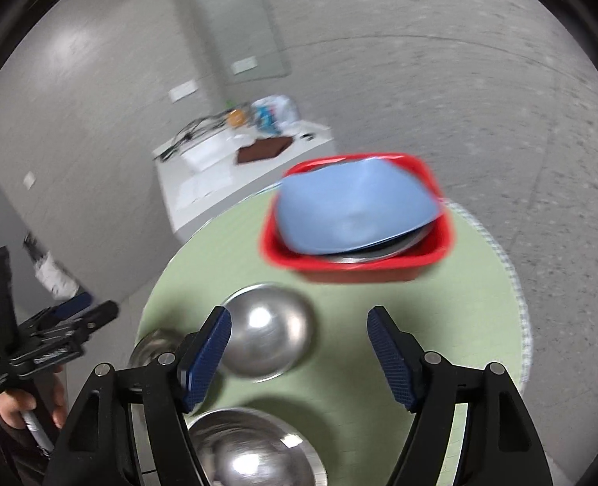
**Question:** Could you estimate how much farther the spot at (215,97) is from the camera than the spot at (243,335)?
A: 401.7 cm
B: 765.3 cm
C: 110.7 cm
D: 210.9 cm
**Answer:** C

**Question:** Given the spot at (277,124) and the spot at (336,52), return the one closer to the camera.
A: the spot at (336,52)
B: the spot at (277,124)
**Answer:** A

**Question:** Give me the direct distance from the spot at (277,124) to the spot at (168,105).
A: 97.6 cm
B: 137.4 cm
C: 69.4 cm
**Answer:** A

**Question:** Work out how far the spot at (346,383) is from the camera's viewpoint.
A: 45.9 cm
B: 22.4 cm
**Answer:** B

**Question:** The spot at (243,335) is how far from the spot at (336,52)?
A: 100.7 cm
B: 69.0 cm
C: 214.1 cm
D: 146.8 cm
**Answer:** B

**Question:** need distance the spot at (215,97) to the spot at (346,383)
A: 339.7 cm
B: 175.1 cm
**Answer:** B

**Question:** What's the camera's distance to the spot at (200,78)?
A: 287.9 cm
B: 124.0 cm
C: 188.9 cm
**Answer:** B

